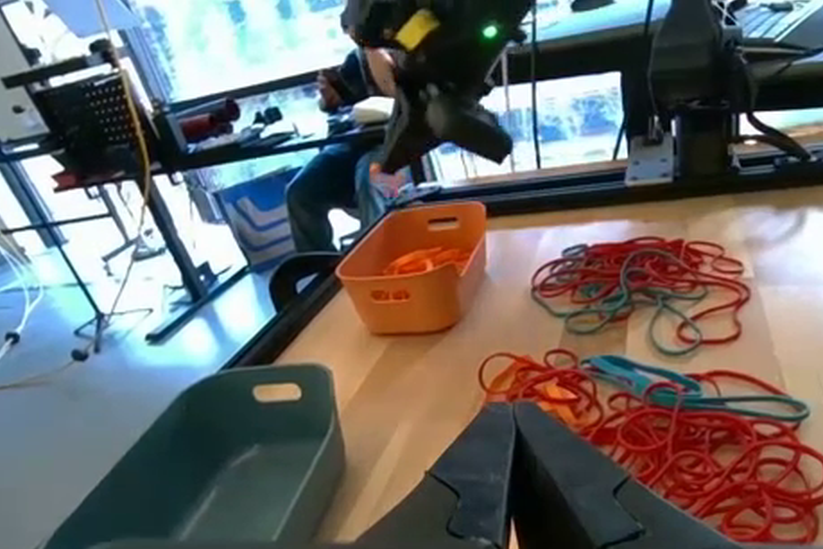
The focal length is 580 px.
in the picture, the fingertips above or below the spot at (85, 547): above
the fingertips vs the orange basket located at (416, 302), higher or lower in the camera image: lower
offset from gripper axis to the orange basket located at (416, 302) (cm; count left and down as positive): (4.6, 8.5)
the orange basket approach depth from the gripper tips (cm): 34.1
